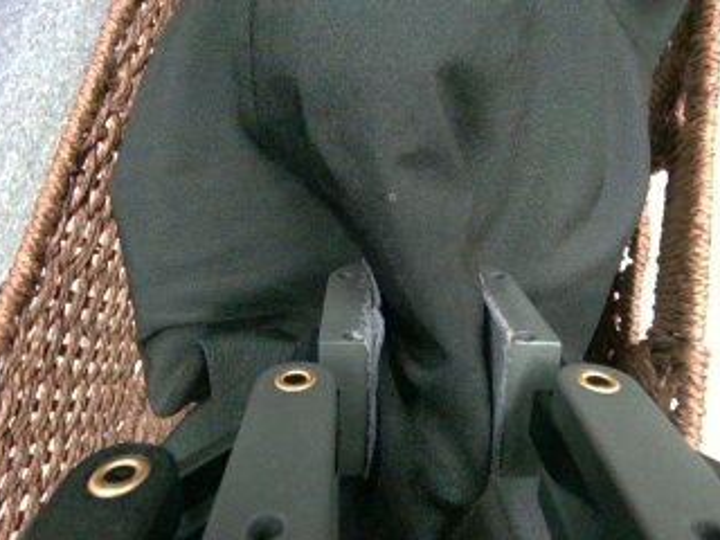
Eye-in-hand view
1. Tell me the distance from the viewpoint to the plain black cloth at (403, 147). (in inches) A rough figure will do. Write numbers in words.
three inches
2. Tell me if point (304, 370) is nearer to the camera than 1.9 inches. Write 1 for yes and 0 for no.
0
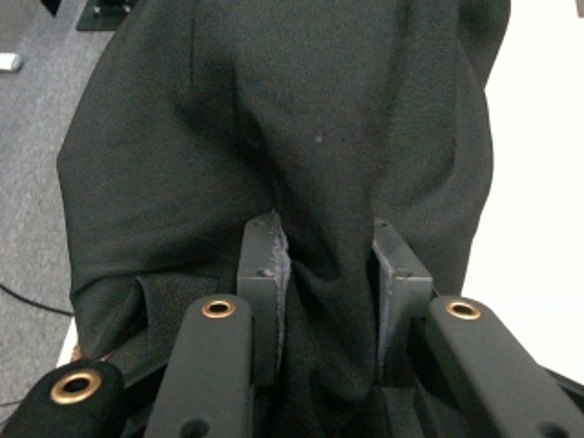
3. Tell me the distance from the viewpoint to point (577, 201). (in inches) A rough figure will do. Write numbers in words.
fifteen inches
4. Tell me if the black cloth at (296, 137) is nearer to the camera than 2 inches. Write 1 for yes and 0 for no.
0
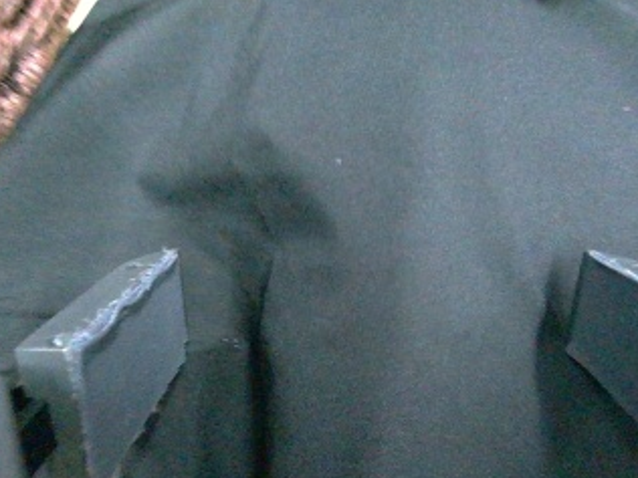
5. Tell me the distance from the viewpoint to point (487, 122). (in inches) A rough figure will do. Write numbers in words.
four inches
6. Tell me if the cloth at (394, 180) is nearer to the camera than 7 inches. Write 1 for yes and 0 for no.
1
